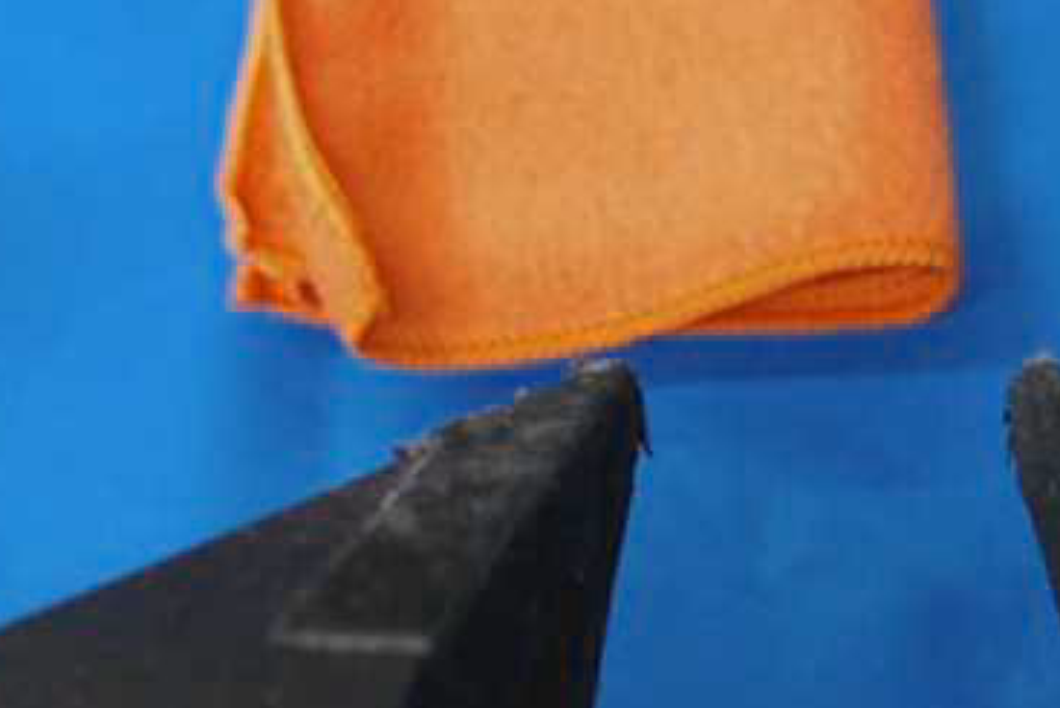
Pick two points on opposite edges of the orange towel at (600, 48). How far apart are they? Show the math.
Physical span ≈ 14.4 cm
Edges: (238, 88), (932, 12)
Apparent span = √((932 − 238)² + (88 − 12)²) = 698 px
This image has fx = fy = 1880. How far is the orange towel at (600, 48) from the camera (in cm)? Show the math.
Distance = focal length × physical span / apparent span = 1880 × 14.4 / 698 = 38.8 cm
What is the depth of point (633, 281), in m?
0.362
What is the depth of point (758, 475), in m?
0.344
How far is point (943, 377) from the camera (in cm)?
35.3
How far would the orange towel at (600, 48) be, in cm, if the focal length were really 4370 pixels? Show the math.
Distance = focal length × physical span / apparent span = 4370 × 14.4 / 698 = 90.2 cm
